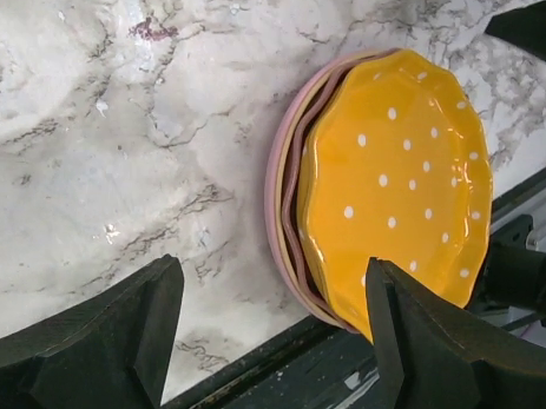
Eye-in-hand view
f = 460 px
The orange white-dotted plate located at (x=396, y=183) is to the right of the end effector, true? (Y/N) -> Y
